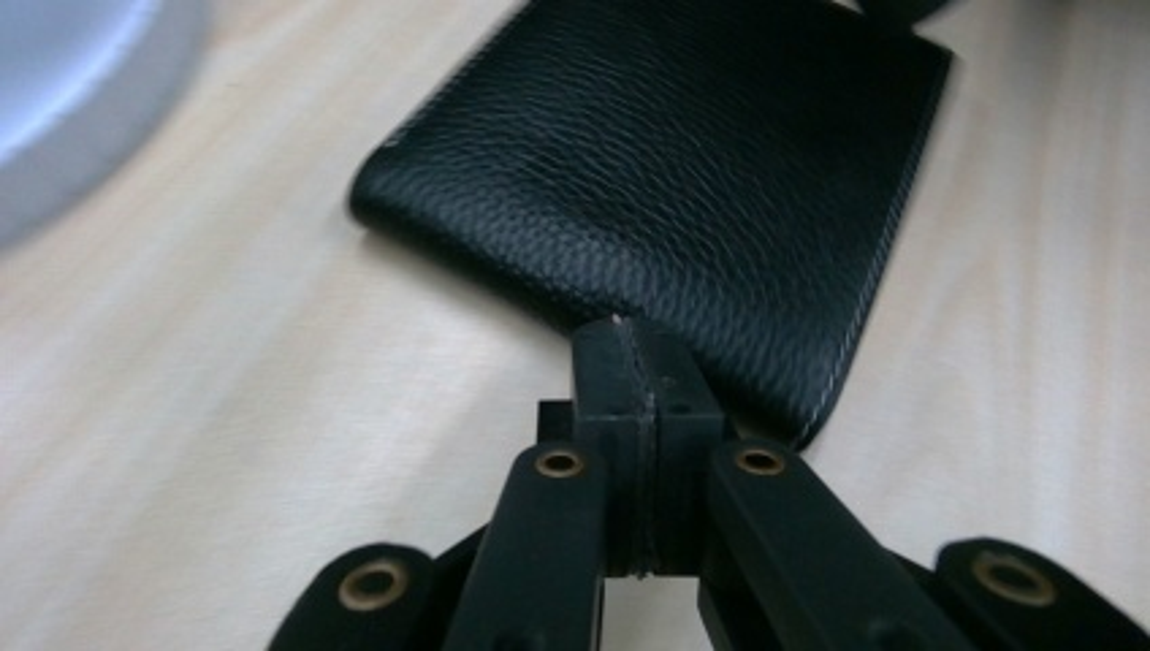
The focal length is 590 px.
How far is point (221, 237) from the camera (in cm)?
12.4
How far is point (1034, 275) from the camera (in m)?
0.14
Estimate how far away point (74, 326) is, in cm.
11.4
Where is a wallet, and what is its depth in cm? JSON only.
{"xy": [649, 169], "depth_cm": 12.5}
